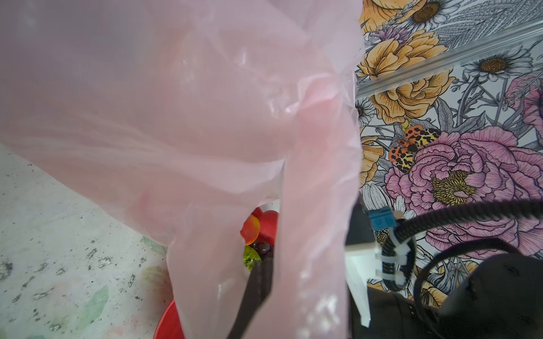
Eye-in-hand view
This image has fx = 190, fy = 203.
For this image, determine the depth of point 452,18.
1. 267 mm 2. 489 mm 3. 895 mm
2.
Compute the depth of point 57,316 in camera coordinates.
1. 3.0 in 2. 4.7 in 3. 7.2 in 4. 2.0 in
3.
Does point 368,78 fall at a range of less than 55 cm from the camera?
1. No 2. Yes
1.
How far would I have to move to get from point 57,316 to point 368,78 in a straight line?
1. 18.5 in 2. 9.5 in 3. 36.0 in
3.
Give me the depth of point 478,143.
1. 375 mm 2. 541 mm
2.
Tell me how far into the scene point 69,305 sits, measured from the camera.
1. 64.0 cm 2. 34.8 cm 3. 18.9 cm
3.
